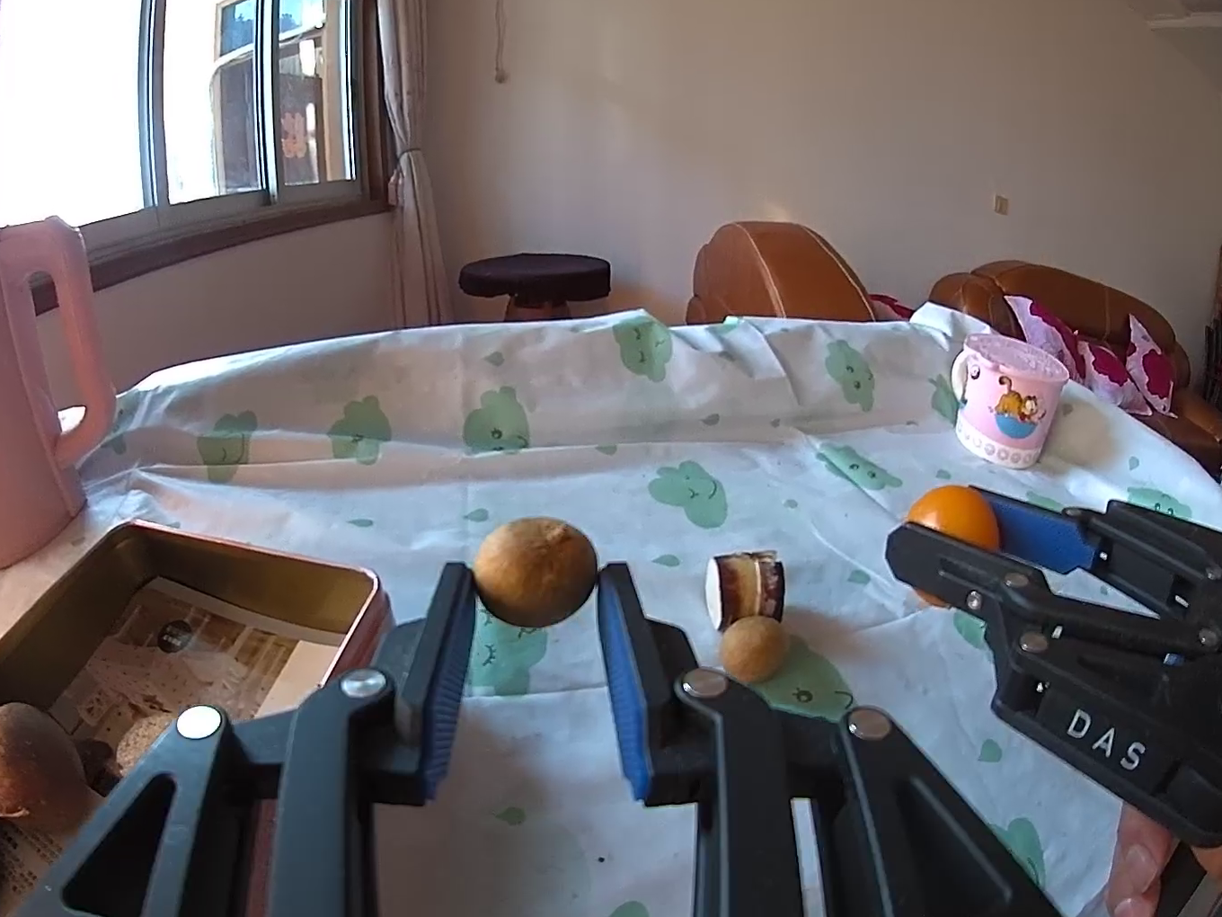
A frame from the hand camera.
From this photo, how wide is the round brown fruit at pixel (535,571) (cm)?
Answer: The round brown fruit at pixel (535,571): about 2.6 cm.
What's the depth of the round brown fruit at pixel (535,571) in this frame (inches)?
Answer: 4.3 in.
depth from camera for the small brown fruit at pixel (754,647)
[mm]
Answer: The depth is 180 mm.
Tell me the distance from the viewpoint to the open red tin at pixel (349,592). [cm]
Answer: Roughly 19.0 cm from the viewpoint.
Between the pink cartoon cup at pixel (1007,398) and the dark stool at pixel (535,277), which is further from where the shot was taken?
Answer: It would be the dark stool.
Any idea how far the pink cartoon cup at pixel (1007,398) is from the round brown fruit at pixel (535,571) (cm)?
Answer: roughly 40.4 cm
